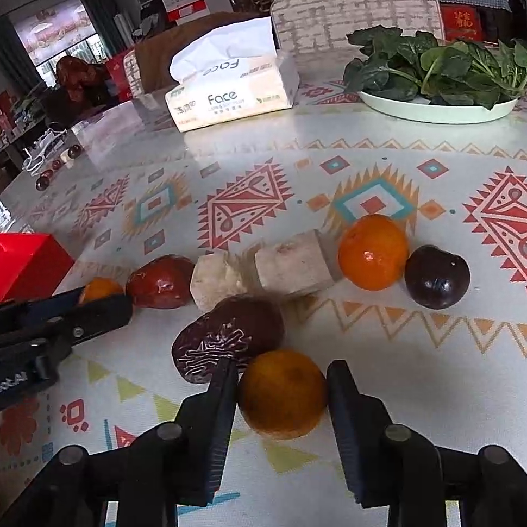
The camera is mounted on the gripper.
Tell me: the small bumpy-skinned tangerine @ column 372, row 249 or the tissue box @ column 243, row 87, which is nearer the camera?
small bumpy-skinned tangerine
Distance between the dark fruit @ column 436, row 276 and the shallow red cardboard tray @ column 13, row 266 please
Give it in cm.
41
Can I get the width of the small bumpy-skinned tangerine @ column 372, row 249 in cm?
3
